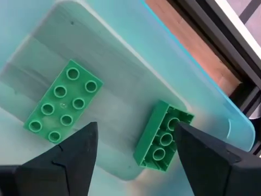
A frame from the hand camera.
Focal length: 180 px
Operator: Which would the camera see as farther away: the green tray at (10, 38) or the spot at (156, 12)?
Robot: That would be the spot at (156, 12).
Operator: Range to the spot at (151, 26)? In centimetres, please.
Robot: It's about 16.3cm away.
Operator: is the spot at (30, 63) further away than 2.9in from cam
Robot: Yes.
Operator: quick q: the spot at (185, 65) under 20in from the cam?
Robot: Yes.
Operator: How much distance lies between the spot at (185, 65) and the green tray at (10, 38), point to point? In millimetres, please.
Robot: Approximately 160mm.
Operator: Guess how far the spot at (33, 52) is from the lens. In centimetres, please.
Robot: 13.8cm or so.
